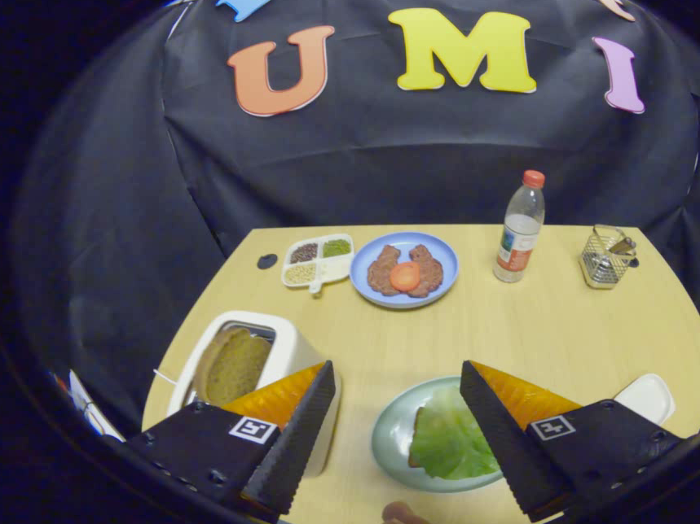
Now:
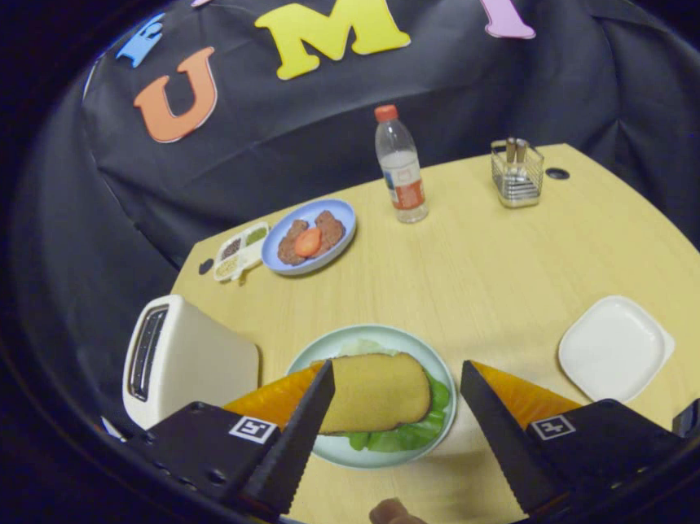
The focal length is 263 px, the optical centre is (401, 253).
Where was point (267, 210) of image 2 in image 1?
[346, 220]
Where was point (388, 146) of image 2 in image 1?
[522, 208]
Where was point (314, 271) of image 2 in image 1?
[411, 308]
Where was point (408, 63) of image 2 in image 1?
[528, 111]
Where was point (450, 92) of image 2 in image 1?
[556, 152]
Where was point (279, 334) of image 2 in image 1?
[365, 365]
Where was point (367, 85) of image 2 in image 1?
[483, 123]
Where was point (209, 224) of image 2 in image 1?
[271, 213]
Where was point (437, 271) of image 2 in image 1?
[529, 334]
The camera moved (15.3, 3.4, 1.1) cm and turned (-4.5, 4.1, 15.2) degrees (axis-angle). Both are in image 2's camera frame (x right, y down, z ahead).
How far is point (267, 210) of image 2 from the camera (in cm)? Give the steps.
Match in image 1: (346, 220)
Lens distortion: too large to triangulate
Depth ~ 73.3 cm
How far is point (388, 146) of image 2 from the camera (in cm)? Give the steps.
Match in image 1: (522, 208)
Lens distortion: too large to triangulate
Depth ~ 35.9 cm
